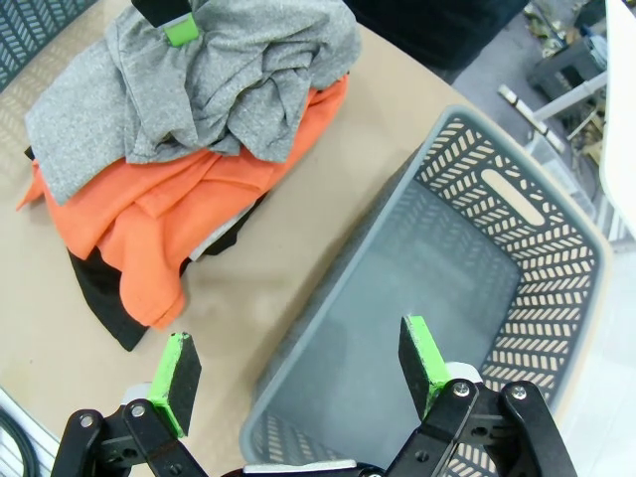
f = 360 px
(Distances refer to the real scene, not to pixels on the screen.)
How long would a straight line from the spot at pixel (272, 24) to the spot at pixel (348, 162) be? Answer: Just about 181 mm.
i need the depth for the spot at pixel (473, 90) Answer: 1544 mm or so.
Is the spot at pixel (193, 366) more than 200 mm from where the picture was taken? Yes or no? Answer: no
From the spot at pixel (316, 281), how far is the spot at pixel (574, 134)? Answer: About 2139 mm apart.
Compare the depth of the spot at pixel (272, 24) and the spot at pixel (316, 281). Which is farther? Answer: The spot at pixel (316, 281) is further away.
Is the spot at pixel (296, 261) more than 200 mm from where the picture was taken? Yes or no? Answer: yes
